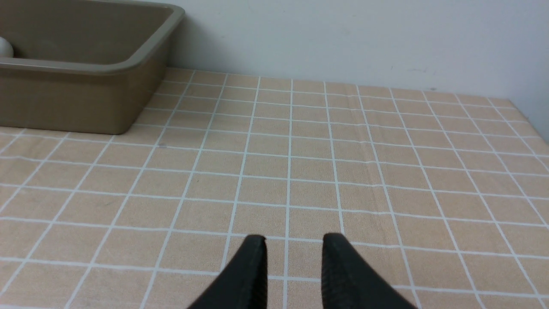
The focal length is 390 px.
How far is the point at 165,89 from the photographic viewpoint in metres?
0.522

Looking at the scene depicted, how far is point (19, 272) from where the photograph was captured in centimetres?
27.7

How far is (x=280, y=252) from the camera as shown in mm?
306

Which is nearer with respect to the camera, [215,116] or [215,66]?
[215,116]

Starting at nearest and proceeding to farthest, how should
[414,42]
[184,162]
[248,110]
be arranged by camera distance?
[184,162]
[248,110]
[414,42]

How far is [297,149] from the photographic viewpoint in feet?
1.398

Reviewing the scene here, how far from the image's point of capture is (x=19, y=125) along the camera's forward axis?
416 millimetres

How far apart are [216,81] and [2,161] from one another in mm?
275

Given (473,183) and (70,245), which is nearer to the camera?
(70,245)

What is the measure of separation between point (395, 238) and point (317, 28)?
328 mm

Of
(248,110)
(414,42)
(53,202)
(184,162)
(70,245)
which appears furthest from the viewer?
(414,42)

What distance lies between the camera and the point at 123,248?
0.986 feet

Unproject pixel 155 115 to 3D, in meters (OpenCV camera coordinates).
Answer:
(-0.151, -0.055, 0.465)

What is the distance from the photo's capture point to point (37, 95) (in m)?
0.380

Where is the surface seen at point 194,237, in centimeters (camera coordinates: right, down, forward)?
(-7.1, 6.1, 31.3)

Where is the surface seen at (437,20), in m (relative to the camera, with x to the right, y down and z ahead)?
(0.205, -0.188, 0.520)

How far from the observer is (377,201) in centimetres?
36.6

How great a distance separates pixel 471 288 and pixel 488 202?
11.7cm

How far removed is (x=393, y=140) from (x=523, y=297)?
0.704 feet

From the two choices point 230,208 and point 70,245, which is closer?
point 70,245

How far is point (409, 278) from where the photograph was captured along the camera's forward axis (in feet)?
0.970

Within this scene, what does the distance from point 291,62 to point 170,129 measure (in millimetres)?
219

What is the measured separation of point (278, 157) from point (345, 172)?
2.85 inches
